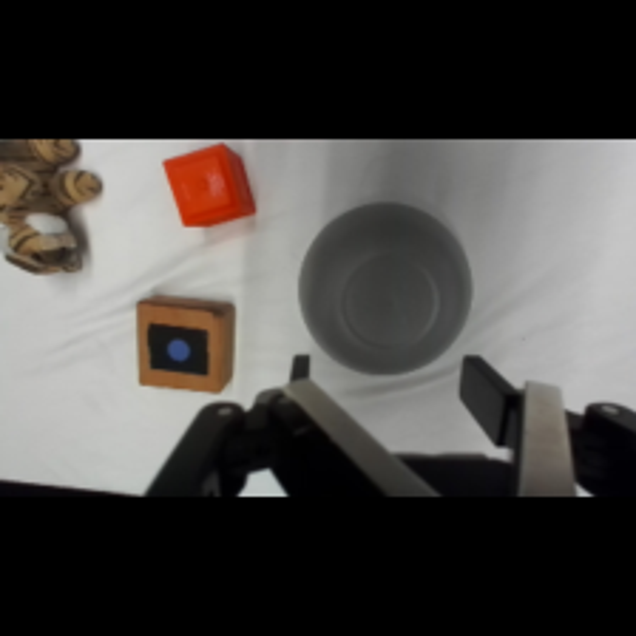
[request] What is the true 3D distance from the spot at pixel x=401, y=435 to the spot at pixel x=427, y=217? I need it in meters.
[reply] 0.241 meters
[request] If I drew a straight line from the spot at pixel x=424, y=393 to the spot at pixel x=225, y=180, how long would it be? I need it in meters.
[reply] 0.294 meters
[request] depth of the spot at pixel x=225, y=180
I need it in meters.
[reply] 0.294 meters
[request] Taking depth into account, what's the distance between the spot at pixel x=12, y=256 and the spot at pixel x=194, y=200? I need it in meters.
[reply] 0.184 meters
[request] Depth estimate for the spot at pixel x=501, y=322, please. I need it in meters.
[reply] 0.358 meters
